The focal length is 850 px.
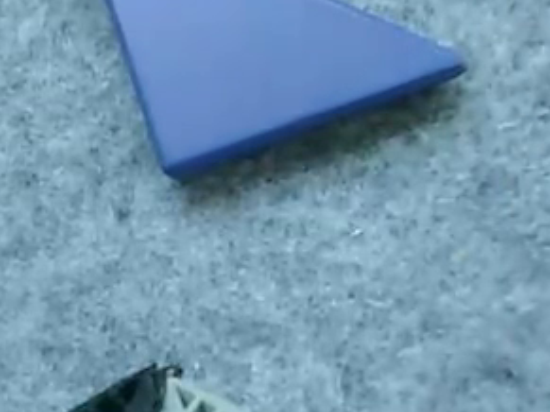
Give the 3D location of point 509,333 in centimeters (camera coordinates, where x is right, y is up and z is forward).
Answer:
(3.5, -1.9, 12.9)

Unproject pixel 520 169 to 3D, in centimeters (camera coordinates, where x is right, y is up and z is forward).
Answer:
(3.6, 0.5, 13.1)

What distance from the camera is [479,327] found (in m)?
0.13

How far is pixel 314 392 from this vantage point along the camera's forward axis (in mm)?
129

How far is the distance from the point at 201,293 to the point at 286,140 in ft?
0.09

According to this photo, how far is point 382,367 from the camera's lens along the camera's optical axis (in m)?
0.13

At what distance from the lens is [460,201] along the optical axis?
0.13 meters

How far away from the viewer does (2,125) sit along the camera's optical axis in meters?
0.14

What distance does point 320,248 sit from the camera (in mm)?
131

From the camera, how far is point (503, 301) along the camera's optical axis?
5.09 inches

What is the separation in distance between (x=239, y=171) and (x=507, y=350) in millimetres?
48

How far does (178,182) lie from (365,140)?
30 mm

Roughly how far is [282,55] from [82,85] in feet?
0.11

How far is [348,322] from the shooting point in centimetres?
13.0
